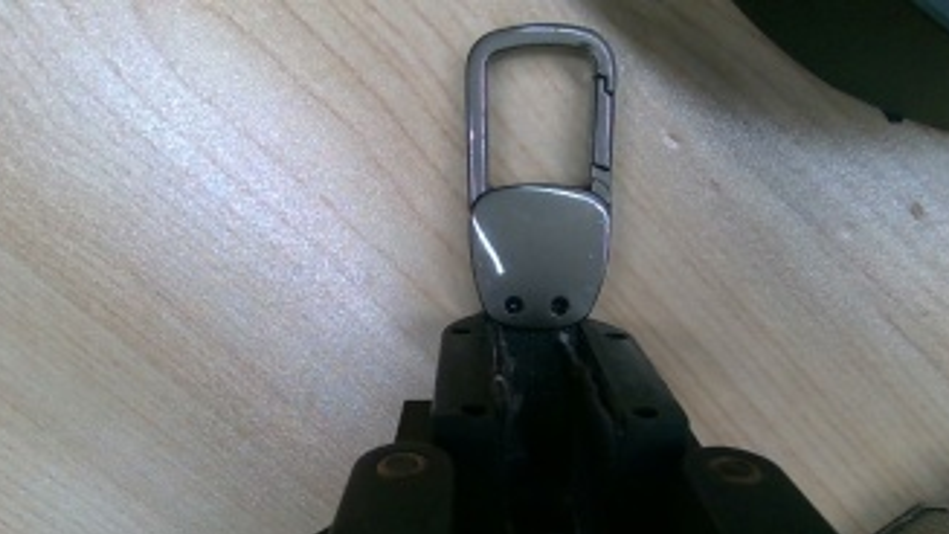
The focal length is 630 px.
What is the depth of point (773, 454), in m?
0.111
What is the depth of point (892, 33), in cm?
7.0
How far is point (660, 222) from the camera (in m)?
0.099
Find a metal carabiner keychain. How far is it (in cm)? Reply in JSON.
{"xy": [538, 224], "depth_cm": 8.1}
